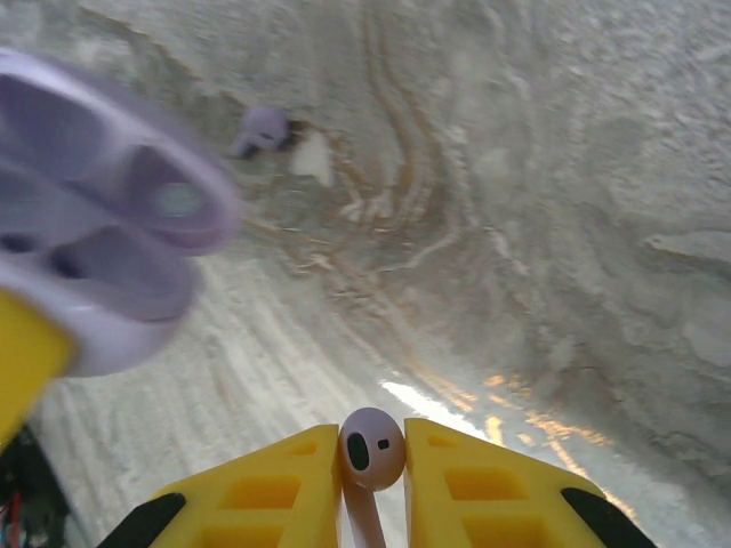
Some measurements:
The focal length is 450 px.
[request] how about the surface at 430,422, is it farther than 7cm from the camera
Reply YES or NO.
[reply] YES.
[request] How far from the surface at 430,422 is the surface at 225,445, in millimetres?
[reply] Approx. 146mm.
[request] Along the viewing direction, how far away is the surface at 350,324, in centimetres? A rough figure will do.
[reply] Approx. 15cm.
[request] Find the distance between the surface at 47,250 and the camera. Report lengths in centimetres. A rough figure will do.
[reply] Approx. 7cm.
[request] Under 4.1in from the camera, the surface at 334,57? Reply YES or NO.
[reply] NO.
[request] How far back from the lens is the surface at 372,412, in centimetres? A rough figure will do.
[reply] Approx. 9cm.
